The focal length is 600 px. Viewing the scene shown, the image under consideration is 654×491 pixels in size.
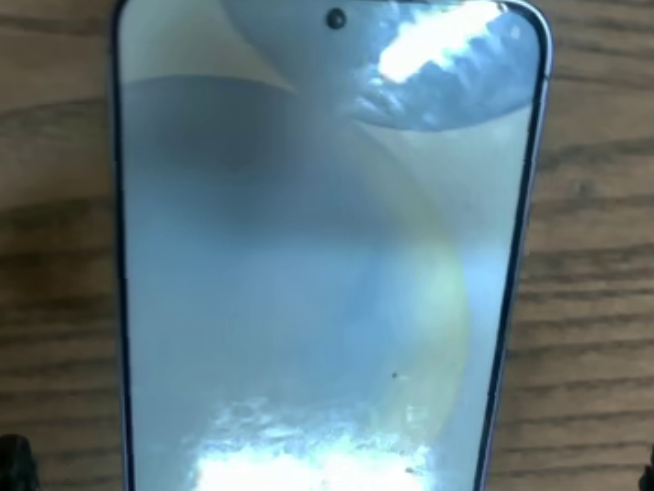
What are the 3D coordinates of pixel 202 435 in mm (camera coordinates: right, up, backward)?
(-25, -38, -120)

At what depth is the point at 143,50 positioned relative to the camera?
101 mm

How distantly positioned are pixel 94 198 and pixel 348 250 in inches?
1.95

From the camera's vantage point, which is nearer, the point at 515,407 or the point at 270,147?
the point at 270,147

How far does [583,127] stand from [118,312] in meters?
0.10

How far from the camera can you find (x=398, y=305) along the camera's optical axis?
114 mm

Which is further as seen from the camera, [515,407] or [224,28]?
[515,407]

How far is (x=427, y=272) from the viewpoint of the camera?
11.3 cm

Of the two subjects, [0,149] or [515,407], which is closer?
[0,149]

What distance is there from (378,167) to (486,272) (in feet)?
0.10

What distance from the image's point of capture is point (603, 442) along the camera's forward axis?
136 mm

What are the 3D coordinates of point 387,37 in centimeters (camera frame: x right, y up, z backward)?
(1.0, 3.5, -10.1)

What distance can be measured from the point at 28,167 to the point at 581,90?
0.11m

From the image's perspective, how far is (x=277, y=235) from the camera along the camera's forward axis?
110mm

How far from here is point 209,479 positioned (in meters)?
0.12

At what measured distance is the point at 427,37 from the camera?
10.2 centimetres

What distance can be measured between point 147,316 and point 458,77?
0.07m

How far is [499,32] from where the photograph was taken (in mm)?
102

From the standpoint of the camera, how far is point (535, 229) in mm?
121

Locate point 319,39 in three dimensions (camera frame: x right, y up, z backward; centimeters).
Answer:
(-0.1, 3.5, -10.1)

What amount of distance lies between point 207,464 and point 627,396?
0.308ft
